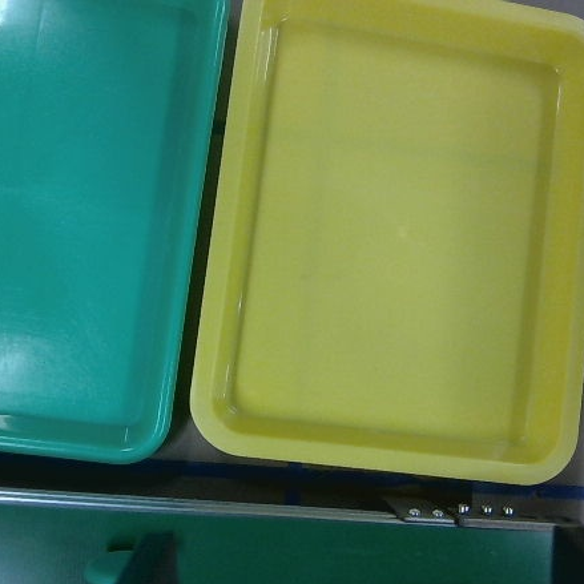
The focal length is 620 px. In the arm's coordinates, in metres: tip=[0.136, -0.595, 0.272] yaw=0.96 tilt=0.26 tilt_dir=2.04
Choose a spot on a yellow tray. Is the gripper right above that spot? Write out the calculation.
Yellow tray: at (398, 286)
Where the gripper would land: (289, 453)
Gap right in the picture ≈ 0.081 m
Gap up in the picture ≈ 0.113 m
Picture right, in the arm's axes = (cos(yaw), sin(yaw)) = (cos(0.96), sin(0.96)) = (0.574, 0.819)
Picture up, in the arm's axes = (-sin(yaw), cos(yaw)) = (-0.819, 0.574)
Move = gap right × picture right + gap up × picture up = 0.081 × (0.574, 0.819) + 0.113 × (-0.819, 0.574) = (-0.046, 0.131) m
New position = tip + move = (0.136, -0.595) + (-0.046, 0.131) = (0.090, -0.464) m
Distance to move = √((-0.046)² + 0.131²) = 0.139 m
Lined up (within 0.02 m)? 0.139 ≥ 0.02, so no
